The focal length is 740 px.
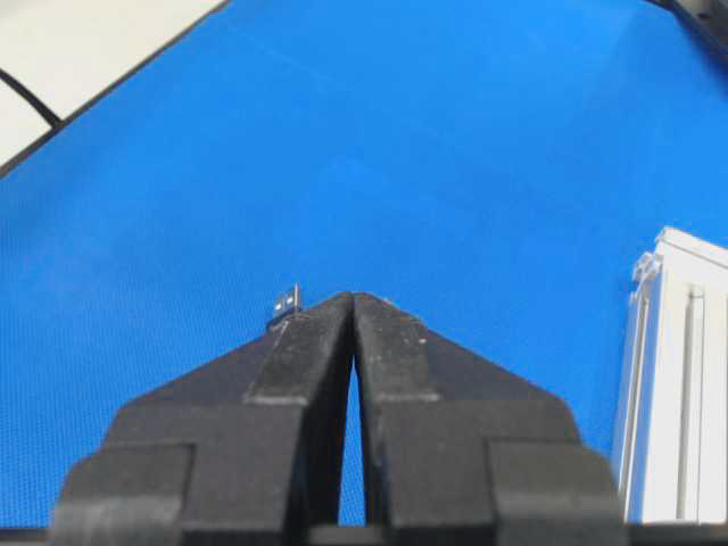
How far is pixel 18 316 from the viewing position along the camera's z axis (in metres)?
0.301

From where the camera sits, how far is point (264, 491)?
0.256 feet

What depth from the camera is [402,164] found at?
403 mm

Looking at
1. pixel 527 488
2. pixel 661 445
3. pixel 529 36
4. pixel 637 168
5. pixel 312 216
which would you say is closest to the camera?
pixel 527 488

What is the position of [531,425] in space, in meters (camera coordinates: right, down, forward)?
(0.020, 0.017, 0.087)

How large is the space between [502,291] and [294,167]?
0.126m

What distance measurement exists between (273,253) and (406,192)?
8.5 cm

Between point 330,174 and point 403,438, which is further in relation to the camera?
point 330,174

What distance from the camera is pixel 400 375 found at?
10.4cm

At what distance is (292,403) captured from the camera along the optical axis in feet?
0.311

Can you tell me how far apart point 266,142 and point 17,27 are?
0.179 meters

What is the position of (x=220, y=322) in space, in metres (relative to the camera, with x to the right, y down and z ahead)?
(-0.059, 0.017, 0.314)

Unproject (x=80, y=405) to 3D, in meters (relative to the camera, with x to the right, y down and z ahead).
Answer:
(-0.105, 0.046, 0.279)

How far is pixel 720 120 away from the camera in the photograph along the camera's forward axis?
0.488 metres

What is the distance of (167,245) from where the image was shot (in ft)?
1.112

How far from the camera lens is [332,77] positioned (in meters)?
0.448

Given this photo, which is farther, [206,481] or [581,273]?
[581,273]

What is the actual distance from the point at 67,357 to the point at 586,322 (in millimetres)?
228

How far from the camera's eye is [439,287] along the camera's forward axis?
1.138 feet

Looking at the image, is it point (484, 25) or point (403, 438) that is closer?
point (403, 438)

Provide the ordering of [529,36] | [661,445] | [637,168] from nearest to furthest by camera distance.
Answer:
1. [661,445]
2. [637,168]
3. [529,36]

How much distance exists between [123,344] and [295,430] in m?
0.231

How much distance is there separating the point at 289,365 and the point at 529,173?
33.4cm
